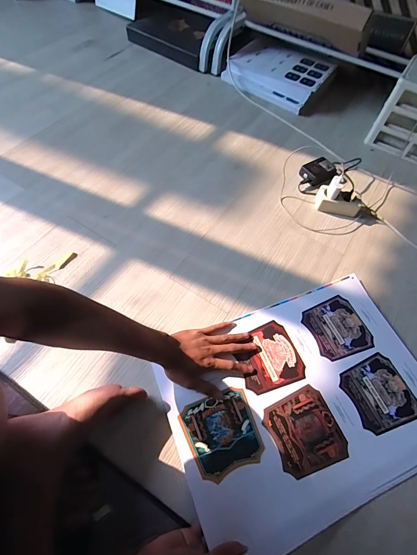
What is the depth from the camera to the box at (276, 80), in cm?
103.1
